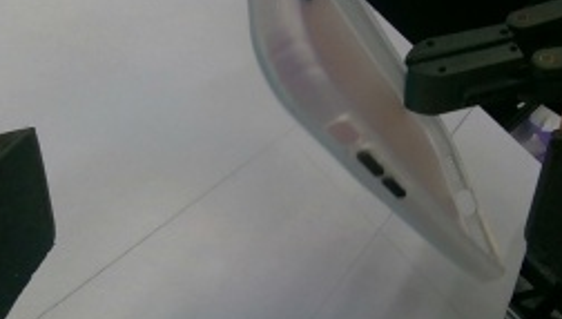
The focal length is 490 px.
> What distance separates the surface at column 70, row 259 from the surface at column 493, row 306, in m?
0.289 m.
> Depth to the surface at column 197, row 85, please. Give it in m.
0.326 m.
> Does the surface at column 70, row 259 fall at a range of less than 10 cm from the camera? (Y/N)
N.
